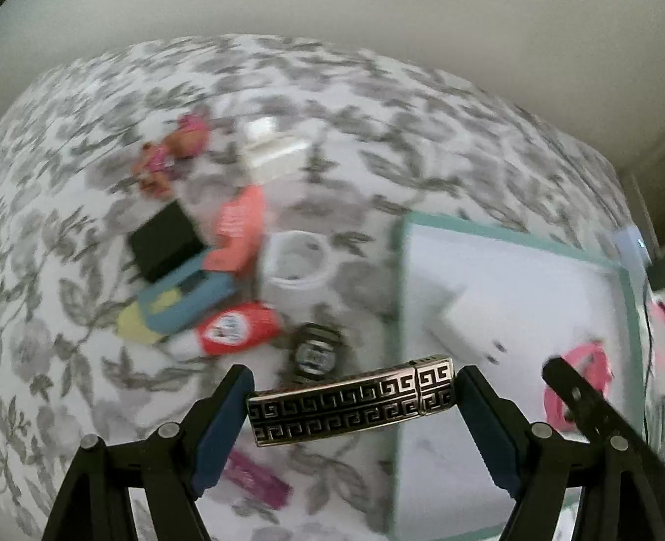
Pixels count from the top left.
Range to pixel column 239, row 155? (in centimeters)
Approximately 24.8 cm.

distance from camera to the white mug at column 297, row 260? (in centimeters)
The camera is 21.8 cm from the white mug at column 297, row 260.

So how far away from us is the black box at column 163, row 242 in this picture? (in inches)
That's 7.2 in.

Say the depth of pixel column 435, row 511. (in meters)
0.156 m, roughly.

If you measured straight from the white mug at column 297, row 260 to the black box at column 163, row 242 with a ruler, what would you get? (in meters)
0.097 m or so.

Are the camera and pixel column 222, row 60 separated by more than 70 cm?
no

